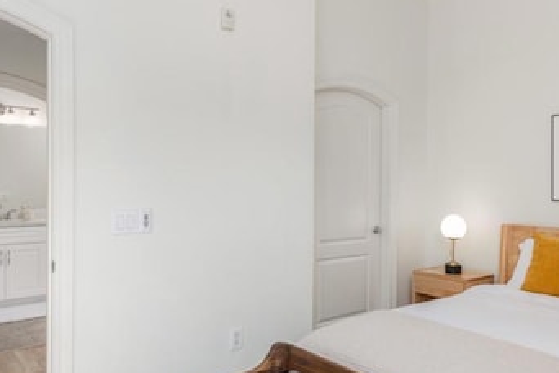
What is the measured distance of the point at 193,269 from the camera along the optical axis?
110 inches

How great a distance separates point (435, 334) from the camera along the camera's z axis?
224 cm

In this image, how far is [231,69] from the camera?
292 cm

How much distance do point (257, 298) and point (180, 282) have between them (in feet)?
1.75

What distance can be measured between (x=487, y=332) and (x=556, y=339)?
300mm

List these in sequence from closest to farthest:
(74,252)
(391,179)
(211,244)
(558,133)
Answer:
(74,252), (211,244), (558,133), (391,179)

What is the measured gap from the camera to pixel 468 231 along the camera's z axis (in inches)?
160

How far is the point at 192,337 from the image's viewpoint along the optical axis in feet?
9.19

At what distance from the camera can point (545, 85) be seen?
3.54 metres

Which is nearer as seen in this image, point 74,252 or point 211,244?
point 74,252

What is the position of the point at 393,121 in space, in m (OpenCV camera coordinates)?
(0.97, -0.54, 4.11)

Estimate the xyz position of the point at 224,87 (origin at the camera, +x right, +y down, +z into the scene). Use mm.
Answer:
(-307, -569, 2897)

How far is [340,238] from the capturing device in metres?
3.90

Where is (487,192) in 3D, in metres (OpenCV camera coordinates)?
(1.71, 0.05, 3.91)

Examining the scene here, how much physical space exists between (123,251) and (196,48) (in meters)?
1.16

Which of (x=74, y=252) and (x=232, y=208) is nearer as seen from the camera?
(x=74, y=252)

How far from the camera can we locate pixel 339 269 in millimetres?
3889

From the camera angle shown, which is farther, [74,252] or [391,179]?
[391,179]

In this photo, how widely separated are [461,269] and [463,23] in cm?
206

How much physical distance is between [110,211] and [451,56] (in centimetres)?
311

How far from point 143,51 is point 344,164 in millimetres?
1845

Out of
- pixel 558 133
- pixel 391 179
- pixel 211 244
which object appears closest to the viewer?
pixel 211 244

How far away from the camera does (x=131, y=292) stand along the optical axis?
2.60 metres
